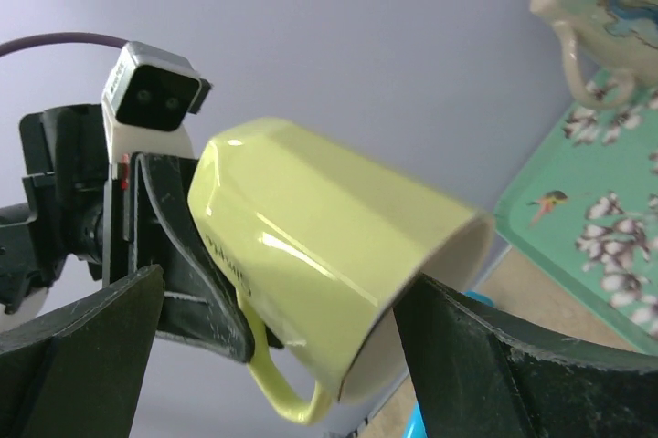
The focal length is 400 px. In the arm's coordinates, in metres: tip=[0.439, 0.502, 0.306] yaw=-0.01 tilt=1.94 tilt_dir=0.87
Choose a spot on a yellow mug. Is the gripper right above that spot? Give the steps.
Yellow mug: at (323, 227)
Going straight down, the gripper lands at: (272, 294)
Gap right in the image ≈ 0.030 m
Gap up in the image ≈ -0.025 m (as if seen from straight overhead; perspective puts the point's pixel above the landing spot)
Image right, in the arm's axes = (cos(yaw), sin(yaw)) = (cos(-0.01), sin(-0.01)) = (1.000, -0.010)
Image up, in the arm's axes = (-sin(yaw), cos(yaw)) = (0.010, 1.000)
Move = gap right · image right + gap up · image up = 0.030 · (1.000, -0.010) + (-0.025) · (0.010, 1.000) = (0.030, -0.025) m
Target = tip + move = (0.439, 0.502) + (0.030, -0.025) = (0.469, 0.477) m
Distance to move = √(0.030² + (-0.025)²) = 0.039 m
Lined up (within 0.02 m)? 0.039 ≥ 0.02, so no
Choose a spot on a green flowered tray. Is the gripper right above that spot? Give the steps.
Green flowered tray: at (578, 203)
Going straight down, the gripper lands at: (272, 294)
Gap right in the image ≈ 0.194 m
Gap up in the image ≈ 0.260 m
Image right, in the arm's axes = (cos(yaw), sin(yaw)) = (cos(-0.01), sin(-0.01)) = (1.000, -0.010)
Image up, in the arm's axes = (-sin(yaw), cos(yaw)) = (0.010, 1.000)
Move = gap right · image right + gap up · image up = 0.194 · (1.000, -0.010) + 0.260 · (0.010, 1.000) = (0.197, 0.258) m
Target = tip + move = (0.439, 0.502) + (0.197, 0.258) = (0.636, 0.760) m
Distance to move = √(0.197² + 0.258²) = 0.325 m
Lined up (within 0.02 m)? 0.325 ≥ 0.02, so no
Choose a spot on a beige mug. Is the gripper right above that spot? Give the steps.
Beige mug: at (616, 40)
Going straight down, the gripper lands at: (272, 294)
Gap right in the image ≈ 0.330 m
Gap up in the image ≈ 0.230 m
Image right, in the arm's axes = (cos(yaw), sin(yaw)) = (cos(-0.01), sin(-0.01)) = (1.000, -0.010)
Image up, in the arm's axes = (-sin(yaw), cos(yaw)) = (0.010, 1.000)
Move = gap right · image right + gap up · image up = 0.330 · (1.000, -0.010) + 0.230 · (0.010, 1.000) = (0.332, 0.227) m
Target = tip + move = (0.439, 0.502) + (0.332, 0.227) = (0.771, 0.729) m
Distance to move = √(0.332² + 0.227²) = 0.402 m
Lined up (within 0.02 m)? 0.402 ≥ 0.02, so no
